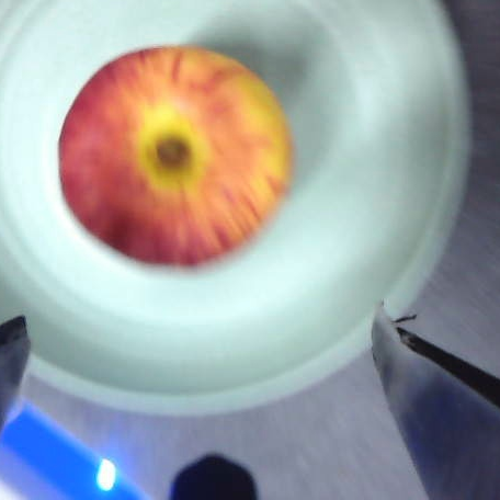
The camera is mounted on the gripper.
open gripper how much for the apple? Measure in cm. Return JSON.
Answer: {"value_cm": 6.5}
